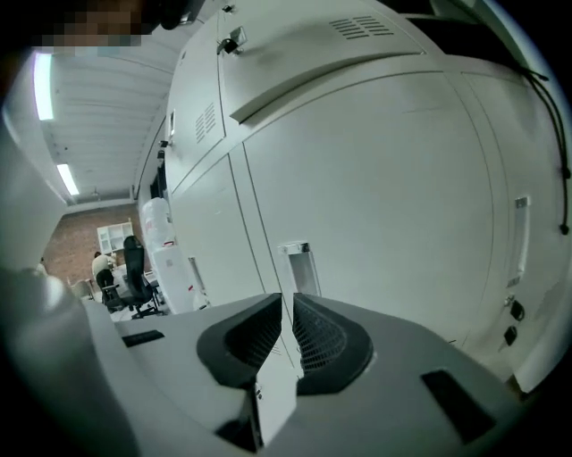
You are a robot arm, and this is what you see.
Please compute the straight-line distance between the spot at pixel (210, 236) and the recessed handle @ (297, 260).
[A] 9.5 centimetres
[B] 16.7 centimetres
B
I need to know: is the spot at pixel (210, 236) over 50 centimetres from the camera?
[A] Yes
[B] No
B
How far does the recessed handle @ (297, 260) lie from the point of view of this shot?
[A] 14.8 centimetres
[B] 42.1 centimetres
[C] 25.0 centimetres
A
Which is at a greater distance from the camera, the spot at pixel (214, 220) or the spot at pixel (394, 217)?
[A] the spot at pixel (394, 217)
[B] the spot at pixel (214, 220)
B
